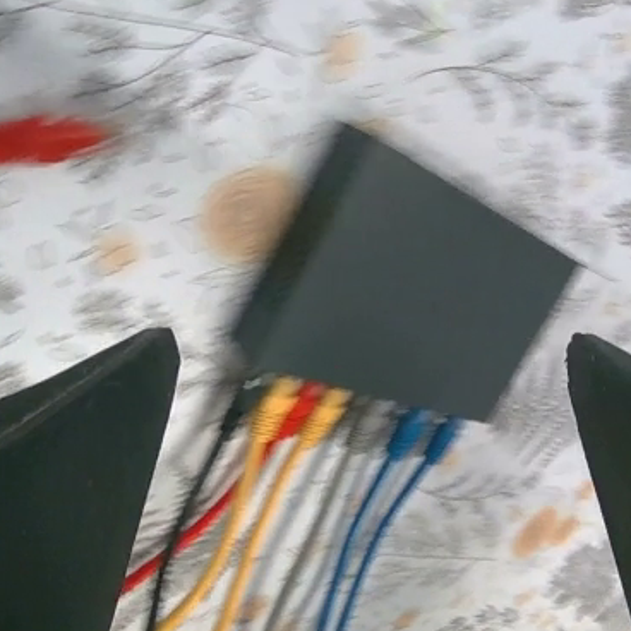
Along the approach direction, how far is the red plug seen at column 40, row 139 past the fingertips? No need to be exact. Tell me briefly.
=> The red plug seen at column 40, row 139 is 7 cm ahead.
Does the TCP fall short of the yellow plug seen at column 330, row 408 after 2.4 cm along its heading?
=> yes
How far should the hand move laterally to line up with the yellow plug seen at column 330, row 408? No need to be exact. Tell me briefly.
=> My estimate is 2 cm to the left.
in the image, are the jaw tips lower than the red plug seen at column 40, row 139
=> Yes.
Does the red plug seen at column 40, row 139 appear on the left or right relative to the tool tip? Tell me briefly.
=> Pretty sure it's left.
